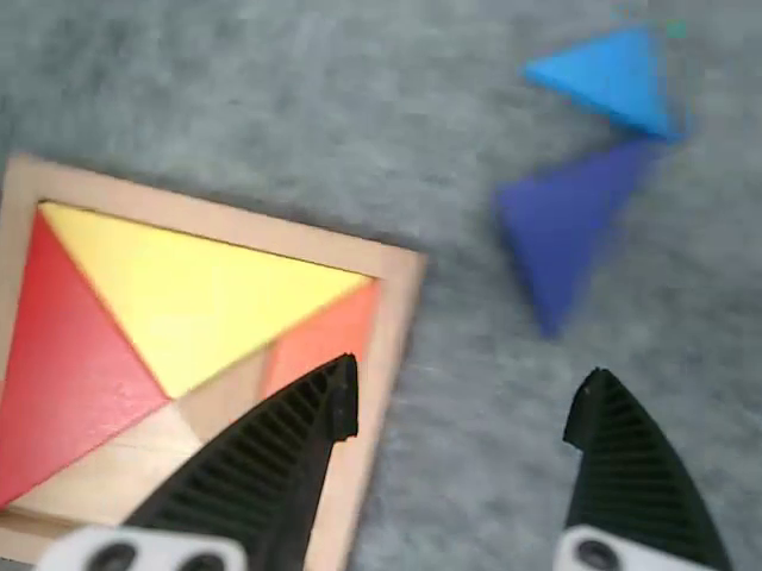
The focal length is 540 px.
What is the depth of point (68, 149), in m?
0.170
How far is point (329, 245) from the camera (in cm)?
16.3
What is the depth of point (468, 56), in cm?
16.5
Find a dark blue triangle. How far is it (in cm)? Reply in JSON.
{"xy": [556, 217], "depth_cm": 16.1}
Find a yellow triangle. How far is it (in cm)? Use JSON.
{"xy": [197, 302], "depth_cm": 16.4}
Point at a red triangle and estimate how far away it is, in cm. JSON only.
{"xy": [337, 330], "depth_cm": 16.5}
